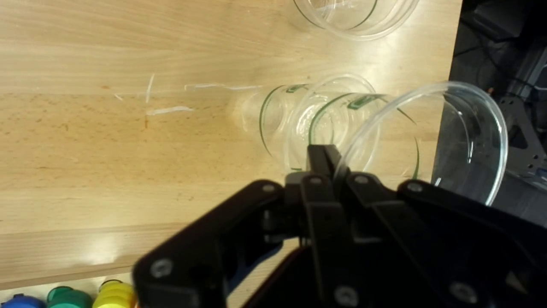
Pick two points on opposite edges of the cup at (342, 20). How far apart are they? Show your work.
Physical size ~ 12.6 cm
Edges: (289, 20), (405, 20)
Size in the image = 405 - 289 = 116 px
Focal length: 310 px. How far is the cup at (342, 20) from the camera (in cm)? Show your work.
Distance = focal length * physical size / size in the image = 310 * 12.6 / 116 = 33.7 cm
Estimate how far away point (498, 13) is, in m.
1.264
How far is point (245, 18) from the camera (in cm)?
30.2
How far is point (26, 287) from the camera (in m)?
0.314
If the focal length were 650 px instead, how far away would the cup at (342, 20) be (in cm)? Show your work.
Distance = focal length * physical size / size in the image = 650 * 12.6 / 116 = 70.6 cm
